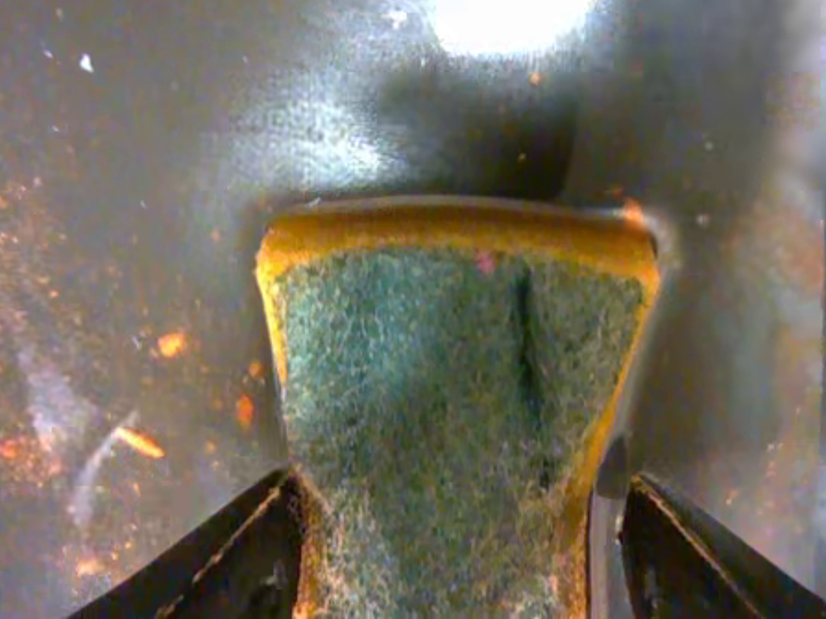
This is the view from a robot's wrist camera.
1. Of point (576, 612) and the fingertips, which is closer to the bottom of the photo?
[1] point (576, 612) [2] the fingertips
[1] point (576, 612)
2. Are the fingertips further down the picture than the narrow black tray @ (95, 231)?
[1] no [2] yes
[2] yes
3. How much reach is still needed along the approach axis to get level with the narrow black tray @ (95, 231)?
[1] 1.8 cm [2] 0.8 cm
[1] 1.8 cm
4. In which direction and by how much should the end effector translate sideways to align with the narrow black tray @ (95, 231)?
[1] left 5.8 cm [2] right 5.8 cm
[1] left 5.8 cm
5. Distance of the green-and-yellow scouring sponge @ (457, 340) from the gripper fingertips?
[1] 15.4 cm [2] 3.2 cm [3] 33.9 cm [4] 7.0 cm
[2] 3.2 cm
